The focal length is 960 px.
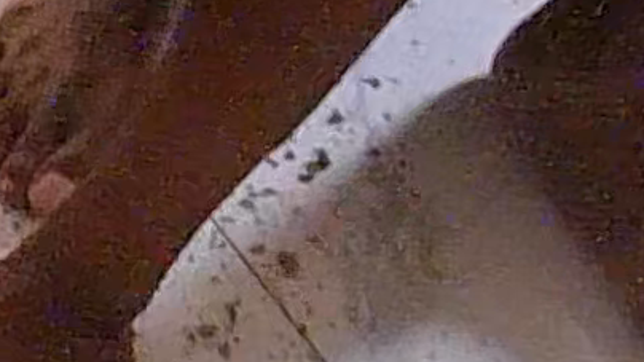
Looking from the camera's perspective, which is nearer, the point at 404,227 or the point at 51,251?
the point at 51,251

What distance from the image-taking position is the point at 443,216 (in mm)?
461

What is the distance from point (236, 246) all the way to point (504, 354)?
128 millimetres

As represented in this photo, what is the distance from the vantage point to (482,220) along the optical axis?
1.485ft

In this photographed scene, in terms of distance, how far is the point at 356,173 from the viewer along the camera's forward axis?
479 millimetres

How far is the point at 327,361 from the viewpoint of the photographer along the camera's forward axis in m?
0.418

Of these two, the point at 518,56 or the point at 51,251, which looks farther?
the point at 518,56

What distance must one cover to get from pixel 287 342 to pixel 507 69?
0.171 m

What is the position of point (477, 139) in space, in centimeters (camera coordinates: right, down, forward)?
(7.5, -2.0, 47.1)

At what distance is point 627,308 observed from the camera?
17.00 inches

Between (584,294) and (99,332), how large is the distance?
212 mm

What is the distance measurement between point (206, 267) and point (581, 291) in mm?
167

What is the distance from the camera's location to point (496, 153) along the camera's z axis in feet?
1.521

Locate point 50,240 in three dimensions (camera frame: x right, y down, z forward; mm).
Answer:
(-116, 25, 402)

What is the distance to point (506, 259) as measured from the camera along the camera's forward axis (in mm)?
443

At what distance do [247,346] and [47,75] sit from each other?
0.165 meters

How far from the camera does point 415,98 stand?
514 mm

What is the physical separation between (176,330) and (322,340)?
6.4cm

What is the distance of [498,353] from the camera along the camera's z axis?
1.399ft

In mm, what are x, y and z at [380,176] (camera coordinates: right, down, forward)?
(28, -2, 478)
